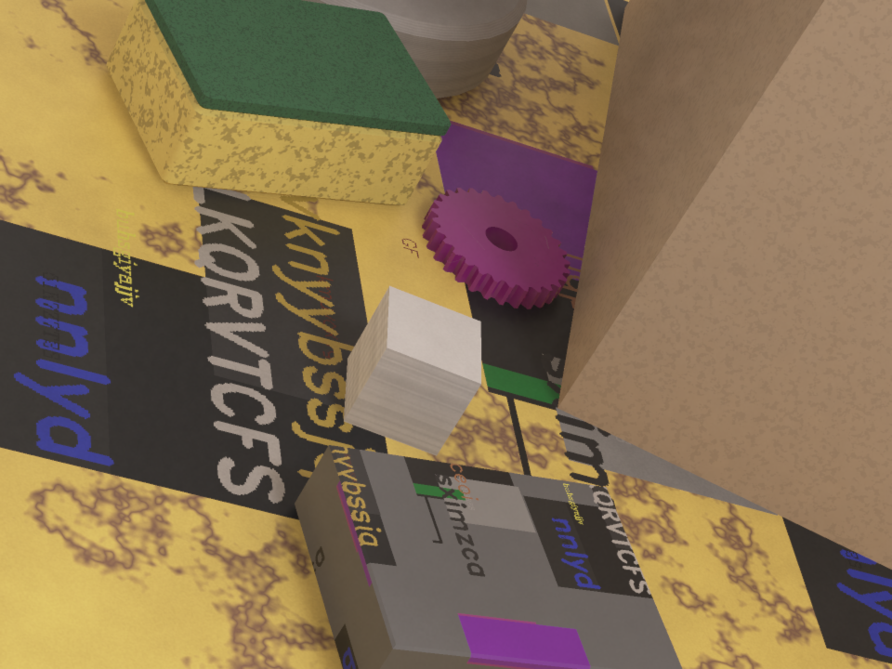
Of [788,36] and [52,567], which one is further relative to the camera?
[788,36]

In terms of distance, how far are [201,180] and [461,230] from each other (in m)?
0.10

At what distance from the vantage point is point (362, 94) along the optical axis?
78.2cm

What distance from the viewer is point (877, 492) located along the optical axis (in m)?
0.77

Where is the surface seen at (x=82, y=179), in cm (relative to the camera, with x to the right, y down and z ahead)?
(-11.4, -4.9, 74.2)

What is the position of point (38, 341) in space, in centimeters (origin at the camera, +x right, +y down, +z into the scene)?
(-11.6, 0.2, 67.4)

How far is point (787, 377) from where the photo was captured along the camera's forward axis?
74.8 cm

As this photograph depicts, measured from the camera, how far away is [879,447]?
29.84 inches

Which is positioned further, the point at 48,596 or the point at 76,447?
the point at 76,447

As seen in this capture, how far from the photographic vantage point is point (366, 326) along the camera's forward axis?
2.385 feet

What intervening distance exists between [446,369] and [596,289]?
111 millimetres

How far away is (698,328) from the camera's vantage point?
74.2cm

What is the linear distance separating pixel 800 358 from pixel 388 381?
5.33 inches

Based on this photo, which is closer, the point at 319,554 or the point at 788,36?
the point at 319,554

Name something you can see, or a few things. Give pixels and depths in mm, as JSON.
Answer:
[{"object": "sponge", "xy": [277, 98], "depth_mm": 755}]

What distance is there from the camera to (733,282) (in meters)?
0.73

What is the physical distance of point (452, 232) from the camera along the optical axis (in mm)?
802

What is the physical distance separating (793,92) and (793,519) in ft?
0.52
